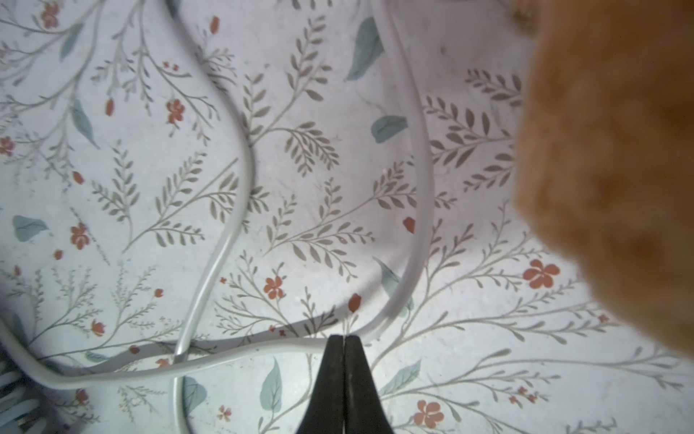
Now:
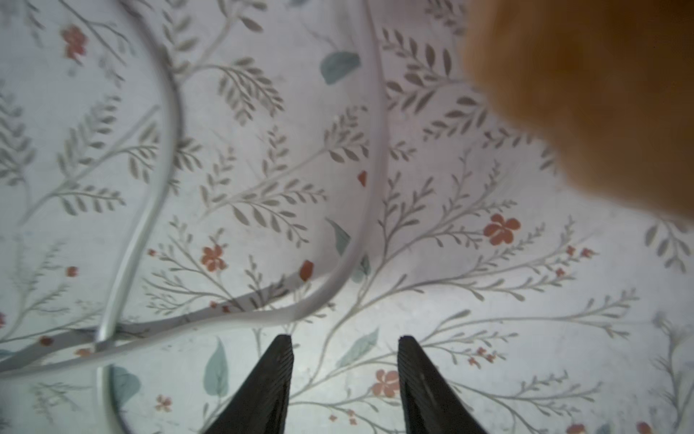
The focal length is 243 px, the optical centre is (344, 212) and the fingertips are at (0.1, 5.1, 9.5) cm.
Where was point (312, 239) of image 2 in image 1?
[360, 275]
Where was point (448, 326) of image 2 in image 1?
[489, 363]
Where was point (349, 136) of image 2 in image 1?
[395, 186]
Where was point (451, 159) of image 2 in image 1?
[490, 208]
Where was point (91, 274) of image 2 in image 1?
[174, 296]
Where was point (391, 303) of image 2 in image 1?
[432, 338]
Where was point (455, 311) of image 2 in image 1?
[495, 349]
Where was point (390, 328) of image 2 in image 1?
[431, 361]
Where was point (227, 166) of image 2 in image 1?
[289, 210]
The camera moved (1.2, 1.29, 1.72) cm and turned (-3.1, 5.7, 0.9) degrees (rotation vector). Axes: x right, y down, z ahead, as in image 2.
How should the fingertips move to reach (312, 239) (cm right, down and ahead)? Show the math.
Same point in image 1: (360, 275)
Lens distortion: small
With the camera's turn undone = (360, 275) rotated by (3.1, -5.7, -0.9) degrees = (337, 261)
Disparity in x = 337 - 312 = 25 px
Pixels from centre = 337 - 344 = -7 px
Depth = (focal length × move right - pixels from centre × move ahead) / disparity = (243 × 1.2 - (-7) × 1.72) / 25 = (291.6 - (-12.04)) / 25 = 303.64 / 25 = 12.1 cm
Right of the camera ≈ -1.6 cm
Down from the camera ≈ 1.2 cm
From the fingertips = (right, down, depth) - fingertips = (-1.6, 1.2, 12.1) - (0.1, 5.1, 9.5) = (-1.7, -3.9, 2.6) cm
Between the fingers? no
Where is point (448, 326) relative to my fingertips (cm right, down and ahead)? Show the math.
Same point in image 1: (489, 363)
Lens distortion: small, but non-square pixels can throw off triangulation
Depth ≈ 11.9 cm
Right of the camera ≈ 5.1 cm
Down from the camera ≈ 5.2 cm
From the fingertips = (right, down, depth) - fingertips = (5.1, 5.2, 11.9) - (0.1, 5.1, 9.5) = (5.0, 0.1, 2.4) cm
Between the fingers? no
